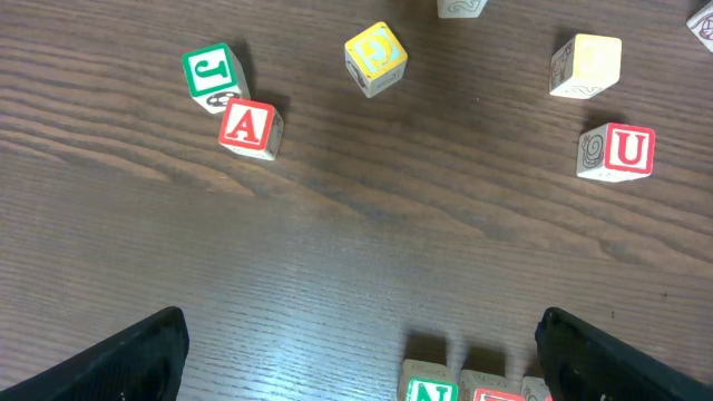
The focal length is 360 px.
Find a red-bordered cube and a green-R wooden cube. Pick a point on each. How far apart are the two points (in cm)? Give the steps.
Red-bordered cube: pixel (251, 129), depth: about 22.3 cm
Green-R wooden cube: pixel (212, 65), depth: about 22.6 cm
Gap in the image plane: about 4.9 cm
Depth gap = 22.6 - 22.3 = 0.3 cm
Total distance = sqrt(gap in the image plane^2 + depth gap^2) = sqrt(4.9^2 + 0.3^2) = 4.9 cm
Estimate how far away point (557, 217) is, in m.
0.249
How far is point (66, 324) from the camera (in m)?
0.244
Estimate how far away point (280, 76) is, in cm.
25.8
